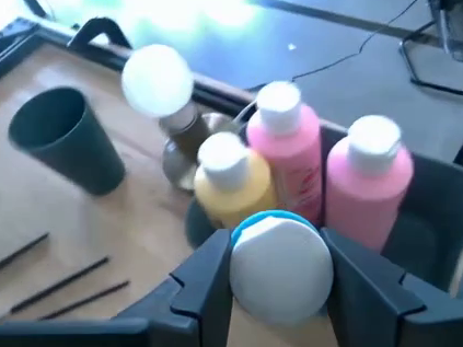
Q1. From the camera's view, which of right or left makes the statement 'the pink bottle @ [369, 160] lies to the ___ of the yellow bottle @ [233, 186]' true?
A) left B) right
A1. B

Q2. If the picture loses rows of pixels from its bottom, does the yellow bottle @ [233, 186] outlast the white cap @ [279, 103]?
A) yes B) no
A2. B

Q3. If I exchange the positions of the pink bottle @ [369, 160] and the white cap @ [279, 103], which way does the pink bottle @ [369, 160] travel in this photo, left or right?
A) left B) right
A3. A

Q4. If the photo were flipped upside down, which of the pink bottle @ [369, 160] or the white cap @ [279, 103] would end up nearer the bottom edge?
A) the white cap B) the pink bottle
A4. A

